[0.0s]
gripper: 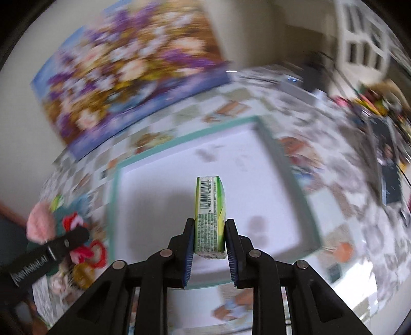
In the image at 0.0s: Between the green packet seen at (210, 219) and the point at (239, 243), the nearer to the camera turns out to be the point at (239, 243).
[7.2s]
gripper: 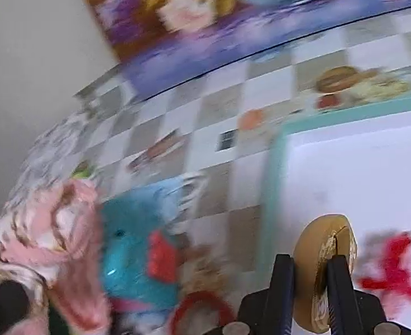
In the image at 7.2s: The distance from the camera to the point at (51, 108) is 79 centimetres.
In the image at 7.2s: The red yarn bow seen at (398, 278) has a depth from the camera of 17 centimetres.
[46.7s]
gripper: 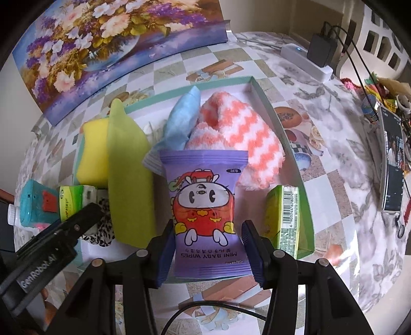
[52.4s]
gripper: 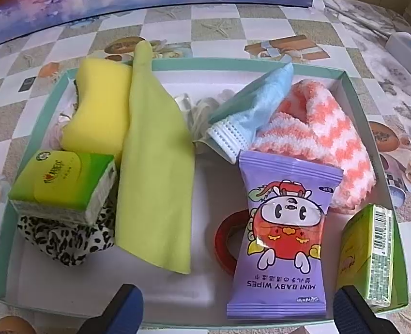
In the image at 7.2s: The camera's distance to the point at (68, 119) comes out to 77 centimetres.
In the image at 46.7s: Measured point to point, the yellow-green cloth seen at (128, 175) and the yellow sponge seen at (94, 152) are 6 centimetres apart.
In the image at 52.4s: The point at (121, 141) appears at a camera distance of 20 centimetres.
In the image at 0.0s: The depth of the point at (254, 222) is 19 centimetres.
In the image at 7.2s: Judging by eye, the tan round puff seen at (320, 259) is 11 centimetres from the camera.
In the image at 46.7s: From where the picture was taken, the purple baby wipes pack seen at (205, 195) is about 10 centimetres away.
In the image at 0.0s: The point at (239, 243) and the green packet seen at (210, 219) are 3 centimetres apart.
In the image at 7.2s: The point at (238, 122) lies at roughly 38 centimetres from the camera.
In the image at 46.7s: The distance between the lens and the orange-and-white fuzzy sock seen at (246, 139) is 13 centimetres.
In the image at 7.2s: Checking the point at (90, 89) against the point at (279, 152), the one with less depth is the point at (279, 152).
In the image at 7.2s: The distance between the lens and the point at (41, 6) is 57 centimetres.
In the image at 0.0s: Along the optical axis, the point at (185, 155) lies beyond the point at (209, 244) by 18 centimetres.
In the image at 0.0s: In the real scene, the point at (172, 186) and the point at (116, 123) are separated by 31 centimetres, point to point.
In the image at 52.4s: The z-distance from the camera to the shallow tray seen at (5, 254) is 18 centimetres.
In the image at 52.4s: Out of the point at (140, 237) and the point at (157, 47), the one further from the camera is the point at (157, 47).
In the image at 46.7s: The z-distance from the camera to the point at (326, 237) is 14 centimetres.
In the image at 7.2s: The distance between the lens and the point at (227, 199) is 33 centimetres.
